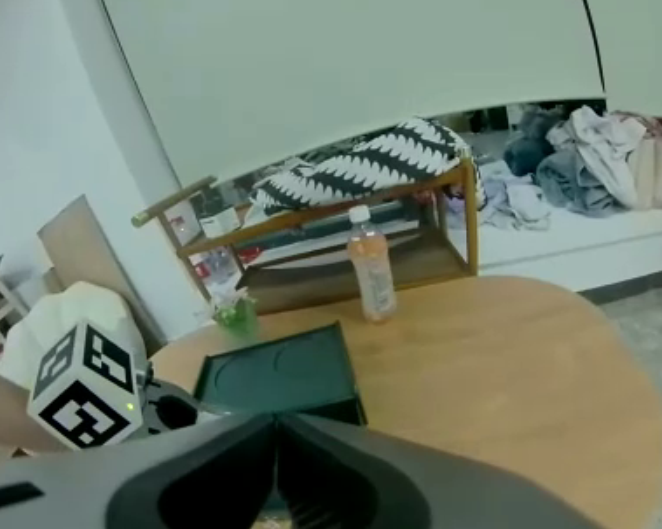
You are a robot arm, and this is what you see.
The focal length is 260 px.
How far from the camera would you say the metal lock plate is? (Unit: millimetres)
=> can't see any metal lock plate
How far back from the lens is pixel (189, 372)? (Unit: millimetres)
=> 502 millimeters
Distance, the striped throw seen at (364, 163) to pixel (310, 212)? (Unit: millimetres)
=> 138 millimeters
